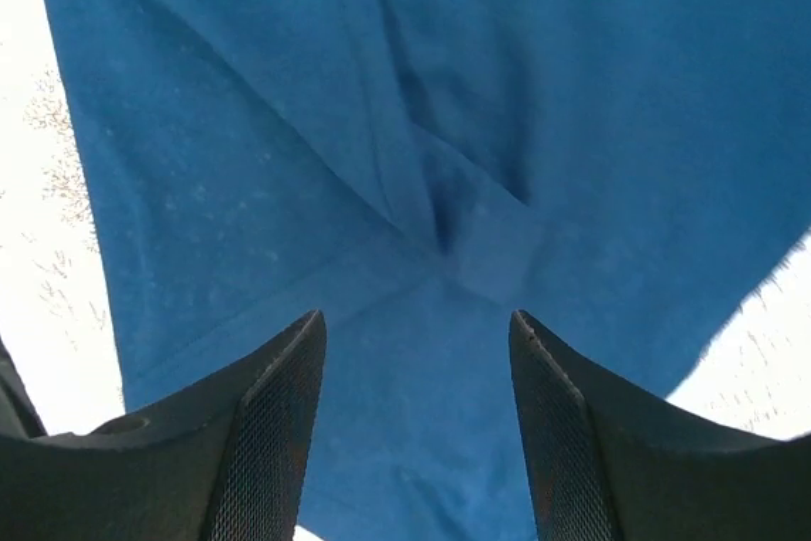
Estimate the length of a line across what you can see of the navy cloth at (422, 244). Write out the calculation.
Actual size ≈ 27.6 cm
Edges: (101, 244), (793, 244)
Size in the image = 793 − 101 = 692 px
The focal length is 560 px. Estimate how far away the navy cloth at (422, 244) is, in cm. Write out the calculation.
Depth = focal length × actual size ÷ size in the image = 560 × 27.6 ÷ 692 = 22.3 cm
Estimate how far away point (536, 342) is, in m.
0.118
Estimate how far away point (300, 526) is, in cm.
28.2
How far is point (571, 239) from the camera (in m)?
0.208
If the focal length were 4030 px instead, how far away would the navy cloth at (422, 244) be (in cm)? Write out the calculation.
Depth = focal length × actual size ÷ size in the image = 4030 × 27.6 ÷ 692 = 160.7 cm
